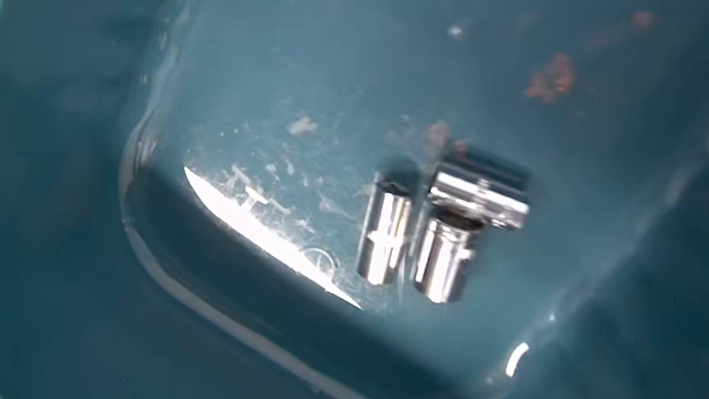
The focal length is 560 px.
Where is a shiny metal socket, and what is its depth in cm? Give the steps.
Location: (383, 238)
Opposite edges: (373, 285), (396, 184)
Size in pixels = √((396 − 373)² + (285 − 184)²) = 104 px
Actual size ≈ 3.0 cm
Depth = focal length × actual size / size in pixels = 560 × 3.0 / 104 = 16.2 cm
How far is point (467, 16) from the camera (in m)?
0.145
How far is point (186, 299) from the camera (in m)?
0.178
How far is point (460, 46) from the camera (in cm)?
14.8
